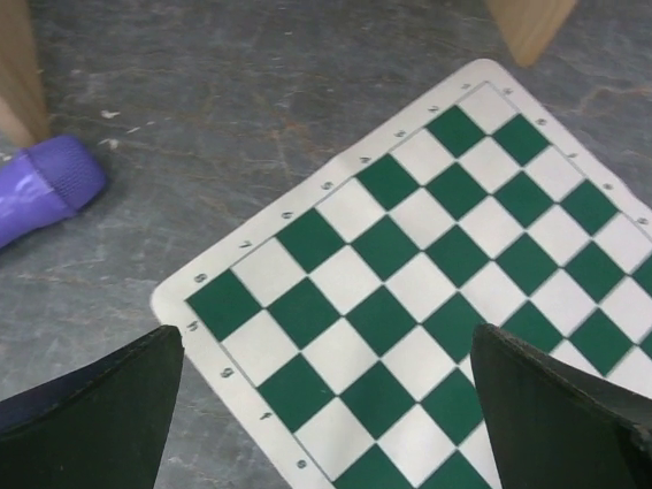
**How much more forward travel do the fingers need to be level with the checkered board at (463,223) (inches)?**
Estimated 7 in.

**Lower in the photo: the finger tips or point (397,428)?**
In the photo, point (397,428) appears lower than the finger tips.

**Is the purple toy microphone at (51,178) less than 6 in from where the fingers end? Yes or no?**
no

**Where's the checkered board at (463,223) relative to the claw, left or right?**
Right, no doubt.

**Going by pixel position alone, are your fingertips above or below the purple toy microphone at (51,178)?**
The fingertips appear below the purple toy microphone at (51,178) in the shot.

